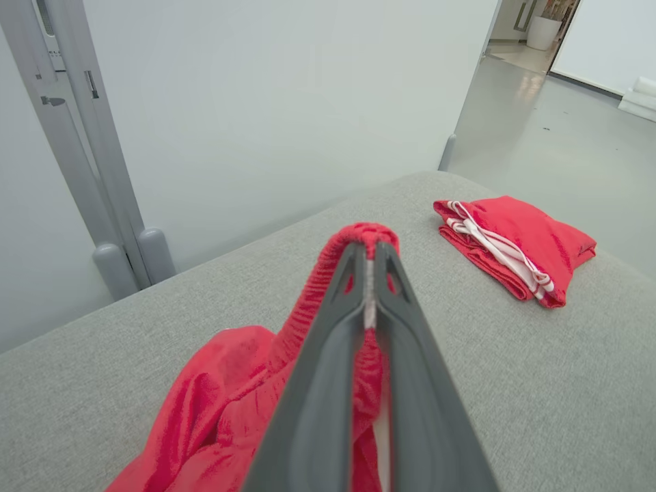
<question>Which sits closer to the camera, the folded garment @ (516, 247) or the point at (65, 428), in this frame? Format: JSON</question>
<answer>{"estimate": "point at (65, 428)"}</answer>
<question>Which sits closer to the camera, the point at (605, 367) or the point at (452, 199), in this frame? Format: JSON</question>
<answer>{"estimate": "point at (605, 367)"}</answer>
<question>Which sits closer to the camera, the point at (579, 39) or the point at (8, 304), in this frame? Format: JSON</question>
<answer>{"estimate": "point at (8, 304)"}</answer>
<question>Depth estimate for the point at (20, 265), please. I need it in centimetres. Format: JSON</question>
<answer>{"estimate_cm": 50.2}</answer>
